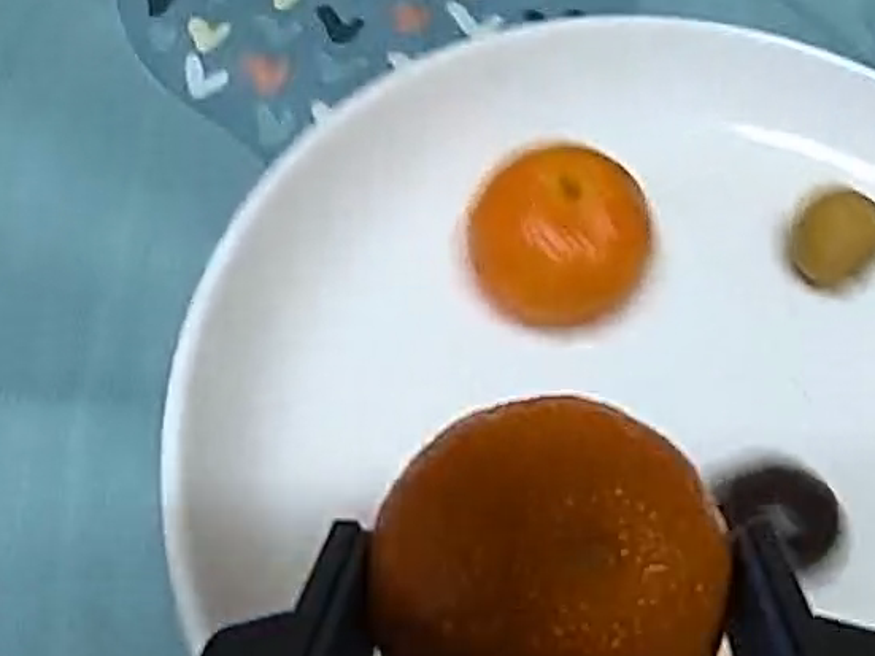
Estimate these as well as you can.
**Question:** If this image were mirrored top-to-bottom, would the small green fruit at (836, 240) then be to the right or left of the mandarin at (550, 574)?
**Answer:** right

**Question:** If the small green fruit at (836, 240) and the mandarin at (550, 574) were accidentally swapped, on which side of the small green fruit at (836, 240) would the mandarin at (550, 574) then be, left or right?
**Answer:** right

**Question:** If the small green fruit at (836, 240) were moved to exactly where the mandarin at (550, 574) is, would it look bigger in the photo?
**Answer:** yes

